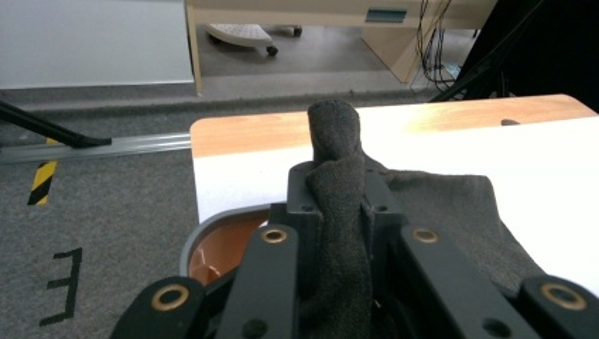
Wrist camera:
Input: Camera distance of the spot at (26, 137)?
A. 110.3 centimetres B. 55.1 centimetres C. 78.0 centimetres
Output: A
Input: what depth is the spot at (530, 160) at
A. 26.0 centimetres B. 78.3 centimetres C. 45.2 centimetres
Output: C
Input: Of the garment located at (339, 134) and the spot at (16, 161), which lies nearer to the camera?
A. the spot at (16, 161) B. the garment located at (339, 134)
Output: B
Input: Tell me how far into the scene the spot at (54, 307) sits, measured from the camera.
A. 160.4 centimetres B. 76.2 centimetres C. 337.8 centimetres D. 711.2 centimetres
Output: B
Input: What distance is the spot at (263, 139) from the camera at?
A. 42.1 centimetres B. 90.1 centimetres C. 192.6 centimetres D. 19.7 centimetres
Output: A
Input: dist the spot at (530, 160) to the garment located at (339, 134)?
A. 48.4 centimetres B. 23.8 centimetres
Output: A
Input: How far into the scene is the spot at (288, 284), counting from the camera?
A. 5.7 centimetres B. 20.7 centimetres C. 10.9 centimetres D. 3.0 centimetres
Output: A
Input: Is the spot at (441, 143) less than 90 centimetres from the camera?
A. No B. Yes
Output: B
